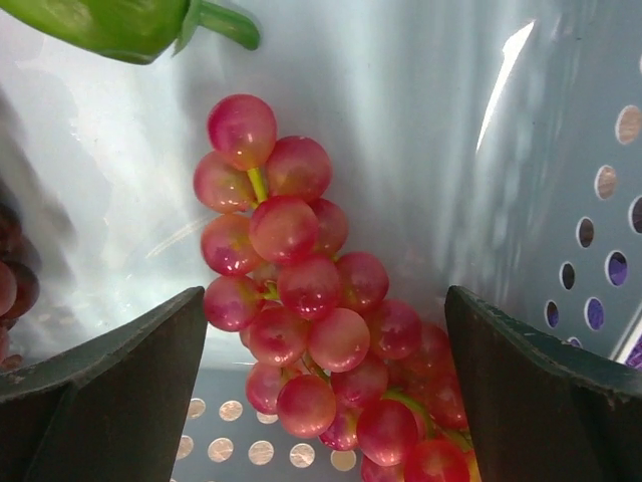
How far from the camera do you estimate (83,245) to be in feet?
0.516

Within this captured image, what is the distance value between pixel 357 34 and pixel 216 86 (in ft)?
0.135

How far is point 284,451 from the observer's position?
162 mm

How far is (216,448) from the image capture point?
162mm

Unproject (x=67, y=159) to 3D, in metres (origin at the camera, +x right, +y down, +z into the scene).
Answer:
(-0.080, -0.026, 0.138)

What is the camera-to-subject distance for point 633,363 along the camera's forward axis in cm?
11.0

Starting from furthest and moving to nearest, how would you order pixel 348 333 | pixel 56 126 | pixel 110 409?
1. pixel 56 126
2. pixel 348 333
3. pixel 110 409

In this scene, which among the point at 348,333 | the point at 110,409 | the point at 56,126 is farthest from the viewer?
the point at 56,126

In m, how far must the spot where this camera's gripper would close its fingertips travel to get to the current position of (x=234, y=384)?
0.064

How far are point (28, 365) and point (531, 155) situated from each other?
0.218 m

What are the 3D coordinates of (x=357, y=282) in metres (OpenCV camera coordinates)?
(0.011, 0.012, 0.125)

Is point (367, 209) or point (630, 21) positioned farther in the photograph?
point (367, 209)

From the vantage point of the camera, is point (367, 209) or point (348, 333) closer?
point (348, 333)

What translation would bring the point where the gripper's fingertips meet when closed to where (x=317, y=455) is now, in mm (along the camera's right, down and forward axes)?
(-3, 61, 12)

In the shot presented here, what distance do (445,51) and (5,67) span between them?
122 mm

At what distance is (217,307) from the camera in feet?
0.388

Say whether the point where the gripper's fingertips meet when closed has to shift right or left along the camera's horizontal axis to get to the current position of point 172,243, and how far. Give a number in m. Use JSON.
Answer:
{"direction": "left", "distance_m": 0.054}

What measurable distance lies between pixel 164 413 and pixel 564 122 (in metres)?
0.130

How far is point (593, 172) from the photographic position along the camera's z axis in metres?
0.104

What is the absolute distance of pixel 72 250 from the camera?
0.521 ft

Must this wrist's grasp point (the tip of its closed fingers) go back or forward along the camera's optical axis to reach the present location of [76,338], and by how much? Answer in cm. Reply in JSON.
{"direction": "forward", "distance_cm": 3.6}

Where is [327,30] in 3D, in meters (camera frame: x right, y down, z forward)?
(0.002, -0.054, 0.111)

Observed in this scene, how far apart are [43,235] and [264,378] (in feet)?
0.320

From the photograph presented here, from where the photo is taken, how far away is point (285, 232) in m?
0.105

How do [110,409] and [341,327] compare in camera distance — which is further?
[341,327]

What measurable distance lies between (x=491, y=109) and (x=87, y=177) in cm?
12.5

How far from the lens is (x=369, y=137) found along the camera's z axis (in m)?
0.125
